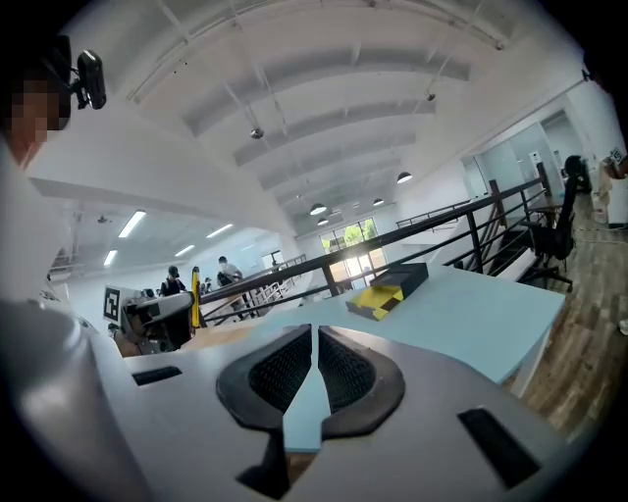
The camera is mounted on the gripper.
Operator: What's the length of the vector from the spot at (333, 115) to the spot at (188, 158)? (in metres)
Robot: 3.02 m
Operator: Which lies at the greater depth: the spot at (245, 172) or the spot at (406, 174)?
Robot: the spot at (406, 174)
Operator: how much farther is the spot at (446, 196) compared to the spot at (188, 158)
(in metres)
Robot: 2.16 m
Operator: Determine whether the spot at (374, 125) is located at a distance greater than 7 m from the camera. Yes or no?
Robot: no
